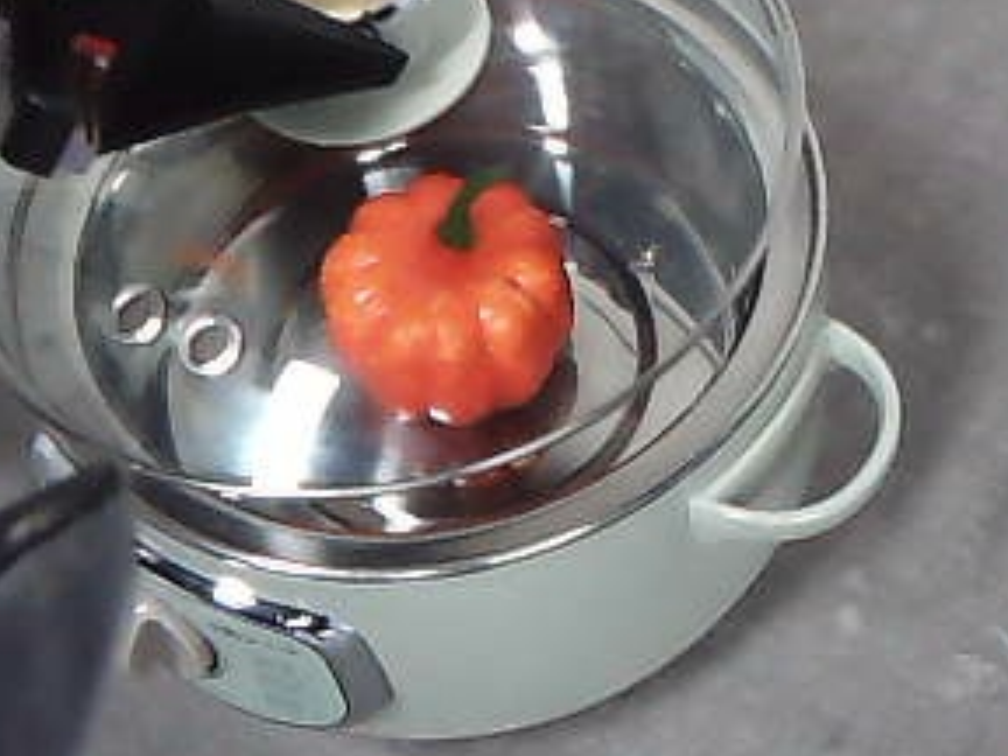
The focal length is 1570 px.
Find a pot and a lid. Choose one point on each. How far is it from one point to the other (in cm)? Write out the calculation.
Pot: pixel (355, 565), depth ≈ 39.8 cm
Lid: pixel (628, 64), depth ≈ 52.6 cm
Offset across the image ≈ 15.2 cm
Depth offset = 52.6 - 39.8 = 12.8 cm
Straight-line distance = √(offset across the image² + depth offset²) = √(15.2² + 12.8²) = 19.9 cm
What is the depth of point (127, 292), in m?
0.500
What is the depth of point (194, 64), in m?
0.391
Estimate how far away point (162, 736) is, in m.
0.499
